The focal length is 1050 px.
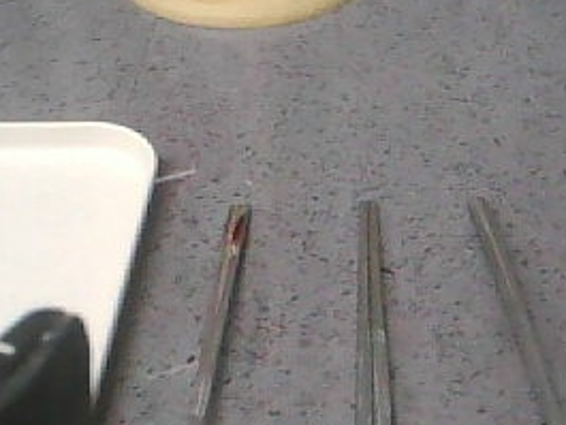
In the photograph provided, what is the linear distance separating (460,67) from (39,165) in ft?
0.678

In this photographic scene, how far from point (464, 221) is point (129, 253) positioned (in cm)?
13.5

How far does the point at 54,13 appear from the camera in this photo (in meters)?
0.579

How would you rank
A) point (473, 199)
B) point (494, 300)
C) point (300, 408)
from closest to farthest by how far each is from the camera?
1. point (300, 408)
2. point (494, 300)
3. point (473, 199)

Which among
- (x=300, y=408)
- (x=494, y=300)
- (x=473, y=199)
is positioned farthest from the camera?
(x=473, y=199)

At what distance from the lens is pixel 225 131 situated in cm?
48.9

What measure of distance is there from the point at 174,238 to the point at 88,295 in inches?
1.68

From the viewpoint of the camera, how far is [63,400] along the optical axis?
0.109 metres

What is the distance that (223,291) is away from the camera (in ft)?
1.333

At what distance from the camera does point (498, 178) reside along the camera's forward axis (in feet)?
1.482

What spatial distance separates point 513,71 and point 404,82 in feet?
0.183

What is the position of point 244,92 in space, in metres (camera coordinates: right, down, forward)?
(-0.019, -0.058, 0.512)

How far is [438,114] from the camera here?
1.607 feet

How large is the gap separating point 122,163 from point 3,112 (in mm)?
79

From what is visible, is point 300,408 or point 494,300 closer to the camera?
point 300,408

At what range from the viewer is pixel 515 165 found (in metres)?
0.457

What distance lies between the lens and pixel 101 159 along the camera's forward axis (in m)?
0.473

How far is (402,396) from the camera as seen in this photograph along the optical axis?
36.7cm

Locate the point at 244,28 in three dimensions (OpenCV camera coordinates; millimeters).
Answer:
(-21, -98, 559)

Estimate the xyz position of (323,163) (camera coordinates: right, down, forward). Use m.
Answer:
(0.018, -0.022, 0.467)
